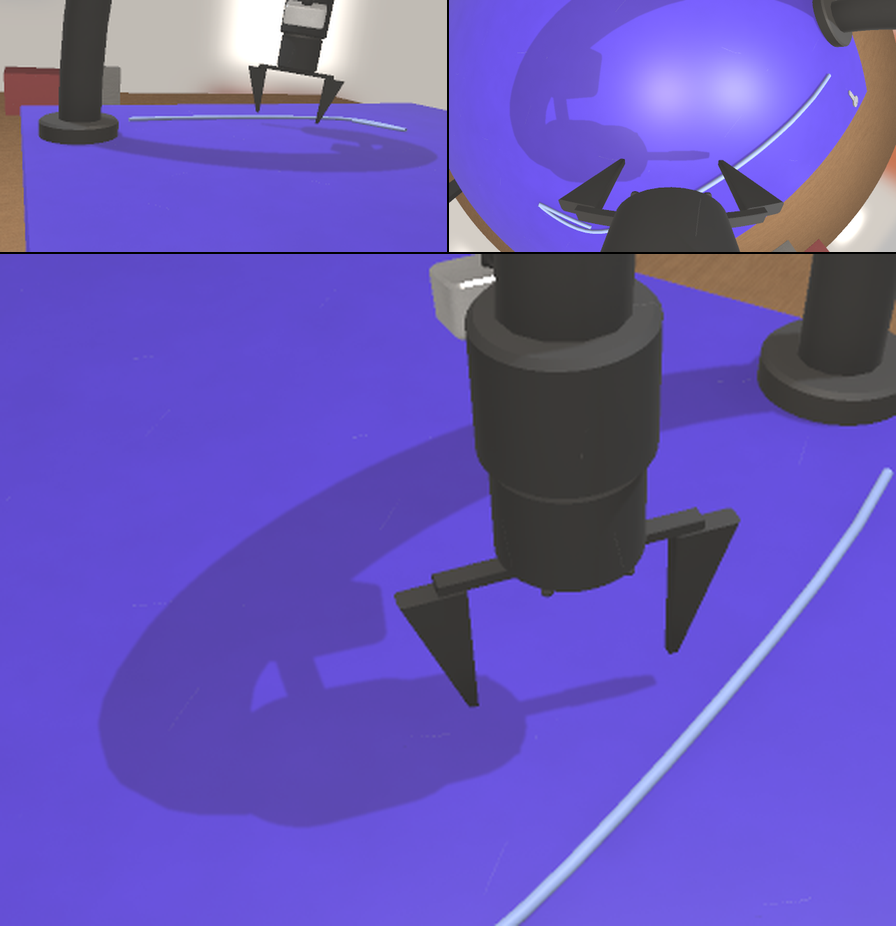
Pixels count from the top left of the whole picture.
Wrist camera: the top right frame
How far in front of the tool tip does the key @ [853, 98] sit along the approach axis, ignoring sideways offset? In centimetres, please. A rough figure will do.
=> About 3 centimetres.
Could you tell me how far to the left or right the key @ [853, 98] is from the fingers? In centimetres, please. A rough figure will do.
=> 32 centimetres to the right.
